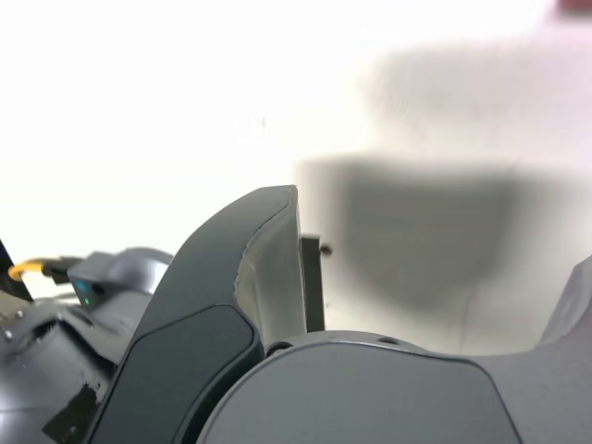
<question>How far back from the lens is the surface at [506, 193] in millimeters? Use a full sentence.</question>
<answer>The surface at [506, 193] lies at roughly 183 millimetres from the camera.</answer>
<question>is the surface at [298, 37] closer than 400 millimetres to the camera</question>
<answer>Yes.</answer>
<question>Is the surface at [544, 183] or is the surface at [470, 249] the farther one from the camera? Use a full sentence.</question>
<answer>For the surface at [544, 183] versus the surface at [470, 249], the deeper object is the surface at [470, 249].</answer>
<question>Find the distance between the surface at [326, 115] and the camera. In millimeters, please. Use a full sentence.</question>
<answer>In camera coordinates, the surface at [326, 115] has a depth of 189 millimetres.</answer>
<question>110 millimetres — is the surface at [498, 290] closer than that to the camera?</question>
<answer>No.</answer>
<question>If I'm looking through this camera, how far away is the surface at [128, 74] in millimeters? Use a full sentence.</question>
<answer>The z-distance from the camera to the surface at [128, 74] is 209 millimetres.</answer>
